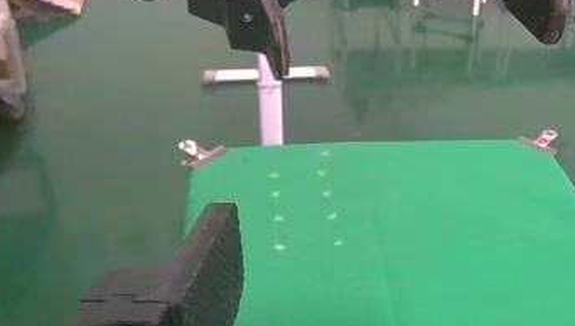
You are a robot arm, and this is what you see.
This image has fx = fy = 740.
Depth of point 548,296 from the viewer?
Approx. 0.86 metres
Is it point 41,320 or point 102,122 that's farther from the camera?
Point 102,122
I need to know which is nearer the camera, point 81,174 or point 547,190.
Point 547,190
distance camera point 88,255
Approx. 2.10 metres
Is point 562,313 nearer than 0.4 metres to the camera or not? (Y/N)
N
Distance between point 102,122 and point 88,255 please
Approx. 0.76 metres
